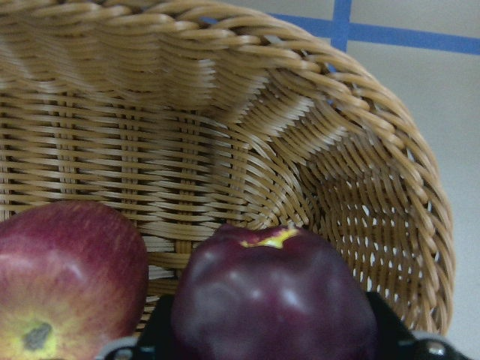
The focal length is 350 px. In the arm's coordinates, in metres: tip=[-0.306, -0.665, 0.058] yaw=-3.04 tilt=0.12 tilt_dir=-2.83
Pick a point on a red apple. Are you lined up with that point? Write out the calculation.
Red apple: pixel (73, 266)
Spot straight below the gripper: (255, 278)
Error right in the picture ≈ -0.074 m
Error up in the picture ≈ 0.033 m
Picture right, in the arm's axes = (cos(yaw), sin(yaw)) = (cos(-3.04), sin(-3.04)) = (-0.995, -0.101)
Picture up, in the arm's axes = (-sin(yaw), cos(yaw)) = (0.101, -0.995)
Move = error right * picture right + error up * picture up = -0.074 * (-0.995, -0.101) + 0.033 * (0.101, -0.995) = (0.077, -0.025) m
New position = tip + move = (-0.306, -0.665) + (0.077, -0.025) = (-0.229, -0.690) m
Length of the move = sqrt(0.077^2 + (-0.025)^2) = 0.081 m
Lined up (within 0.02 m)? 0.081 >= 0.02, so no
